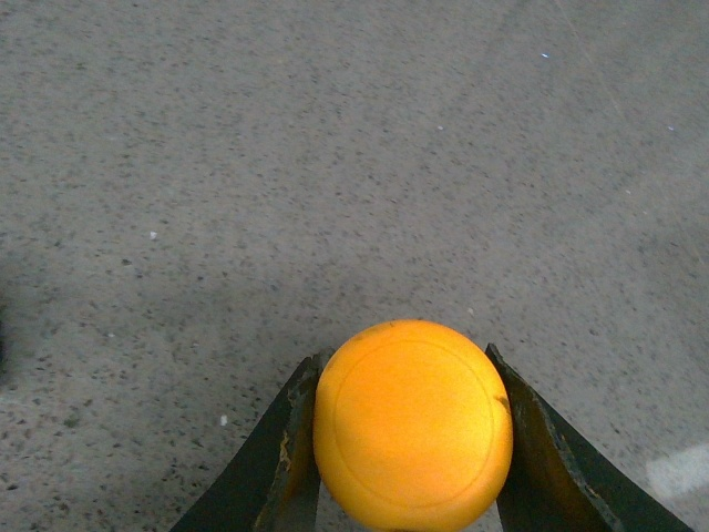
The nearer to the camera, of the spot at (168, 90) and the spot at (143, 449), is the spot at (143, 449).
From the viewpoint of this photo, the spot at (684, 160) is 33.1cm away.
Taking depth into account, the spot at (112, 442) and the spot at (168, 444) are 1.9cm apart.
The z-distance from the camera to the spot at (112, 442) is 15.4cm.
